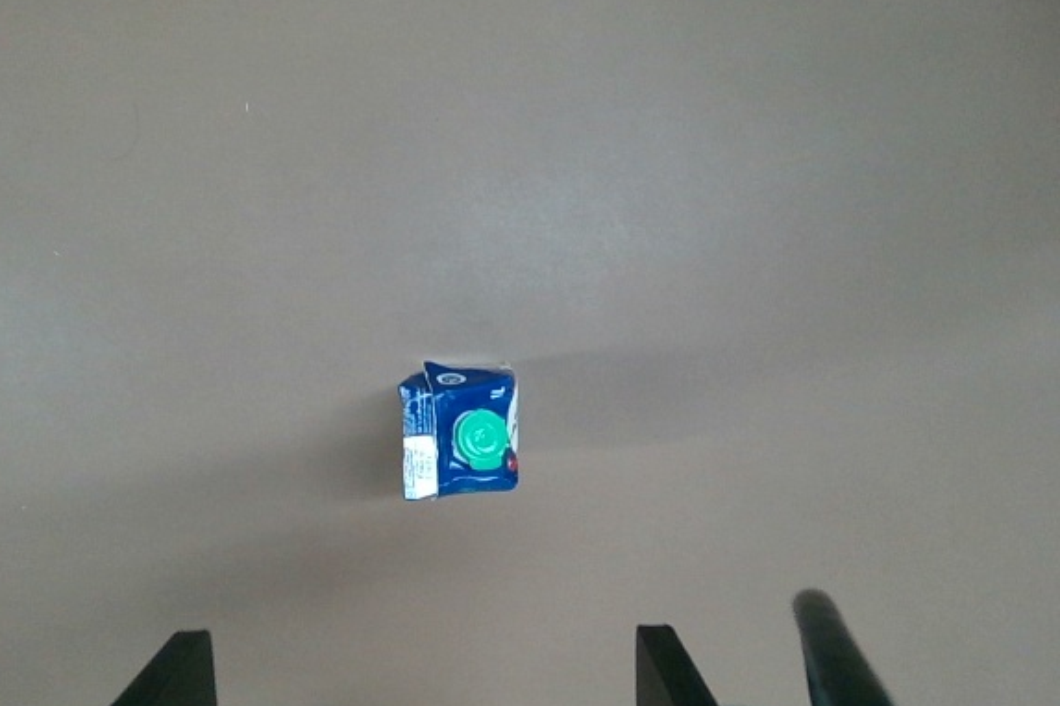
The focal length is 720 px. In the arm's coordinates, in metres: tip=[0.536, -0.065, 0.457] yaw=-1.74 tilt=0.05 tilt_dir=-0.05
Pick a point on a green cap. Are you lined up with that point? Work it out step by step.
Green cap: pixel (478, 431)
Going straight down, the gripper lands at: (452, 448)
Gap right in the picture ≈ 0.014 m
Gap up in the picture ≈ 0.011 m
Picture right, in the arm's axes = (cos(yaw), sin(yaw)) = (cos(-1.74), sin(-1.74)) = (-0.168, -0.986)
Picture up, in the arm's axes = (-sin(yaw), cos(yaw)) = (0.986, -0.168)
Move = gap right × picture right + gap up × picture up = 0.014 × (-0.168, -0.986) + 0.011 × (0.986, -0.168) = (0.008, -0.016) m
New position = tip + move = (0.536, -0.065) + (0.008, -0.016) = (0.544, -0.081) m
Distance to move = √(0.008² + (-0.016)²) = 0.018 m
Lined up (within 0.02 m)? 0.018 < 0.02, so yes
